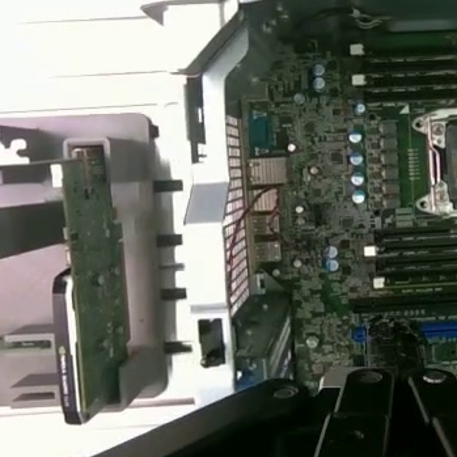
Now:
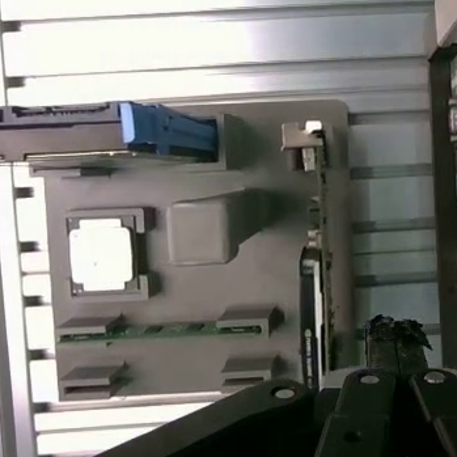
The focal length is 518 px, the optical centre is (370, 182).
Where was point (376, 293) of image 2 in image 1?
[179, 306]
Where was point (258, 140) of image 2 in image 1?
[59, 153]
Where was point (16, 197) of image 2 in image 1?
out of view
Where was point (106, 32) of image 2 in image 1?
out of view
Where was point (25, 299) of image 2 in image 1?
out of view
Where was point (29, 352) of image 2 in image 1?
out of view
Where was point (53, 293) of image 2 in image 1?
out of view
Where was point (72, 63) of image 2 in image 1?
out of view
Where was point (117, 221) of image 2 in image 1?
out of view
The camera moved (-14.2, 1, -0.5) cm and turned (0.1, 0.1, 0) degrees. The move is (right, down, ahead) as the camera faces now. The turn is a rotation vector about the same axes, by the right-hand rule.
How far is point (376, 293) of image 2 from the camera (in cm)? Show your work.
Same point in image 1: (179, 306)
Lens distortion: small
With the camera's turn undone = (179, 306) rotated by (-0.1, -0.1, 0) degrees = (178, 307)
Disparity in x = 178 - 376 = -198 px
Pixels from centre = 178 - 370 = -192 px
Depth = (focal length * move right - pixels from centre * move ahead) / disparity = (518 * (-14.2) - (-192) * (-0.5)) / (-198) = (-7355.6 - 96) / (-198) = -7451.6 / (-198) = 37.6 cm
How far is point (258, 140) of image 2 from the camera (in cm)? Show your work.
Same point in image 1: (59, 153)
Lens distortion: small
With the camera's turn undone = (59, 153) rotated by (-0.1, -0.1, 0) degrees = (58, 154)
Disparity in x = 58 - 258 = -200 px
Pixels from centre = 58 - 370 = -312 px
Depth = (focal length * move right - pixels from centre * move ahead) / disparity = (518 * (-14.2) - (-312) * (-0.5)) / (-200) = (-7355.6 - 156) / (-200) = -7511.6 / (-200) = 37.6 cm
